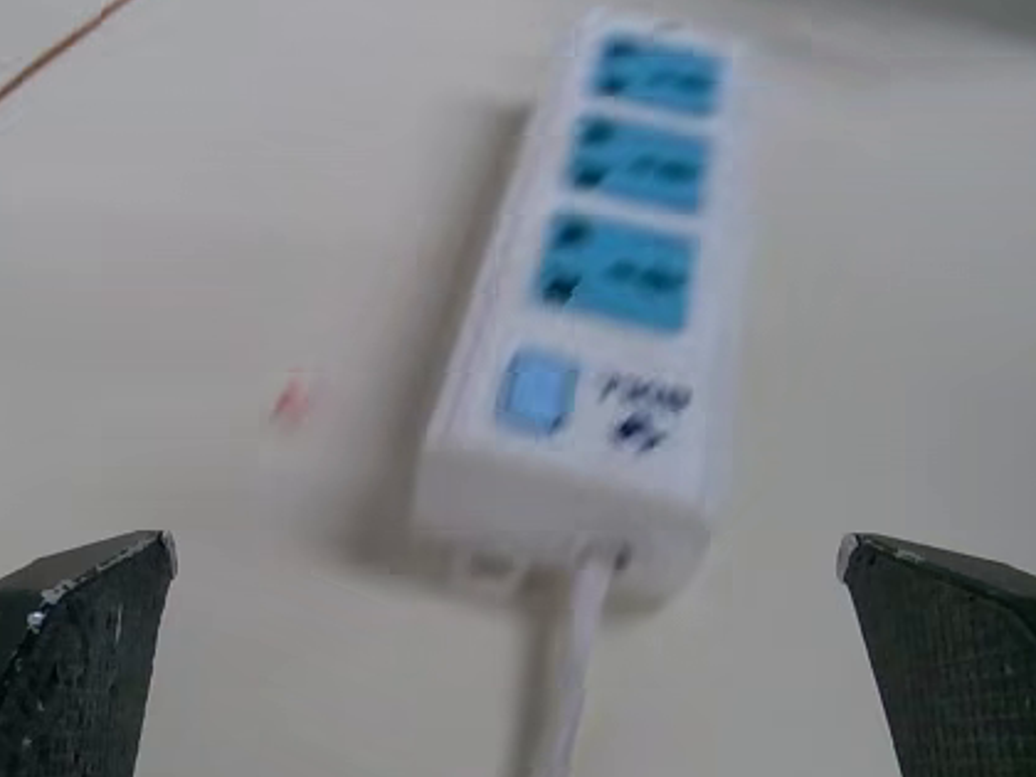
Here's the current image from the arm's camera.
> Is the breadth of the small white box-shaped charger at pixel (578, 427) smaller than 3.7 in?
yes
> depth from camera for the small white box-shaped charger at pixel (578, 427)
6.9 in
